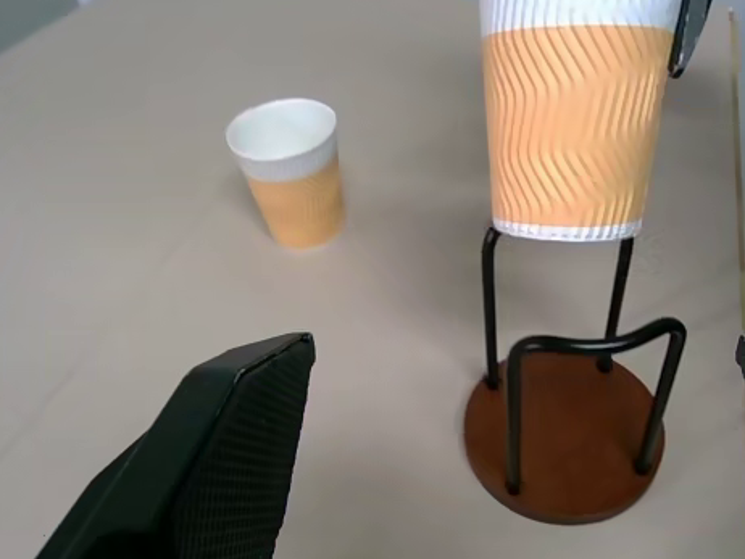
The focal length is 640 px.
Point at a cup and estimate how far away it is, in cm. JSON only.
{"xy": [578, 26], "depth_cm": 20.7}
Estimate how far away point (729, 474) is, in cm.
31.4
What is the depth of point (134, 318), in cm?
41.5
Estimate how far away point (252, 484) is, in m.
0.077
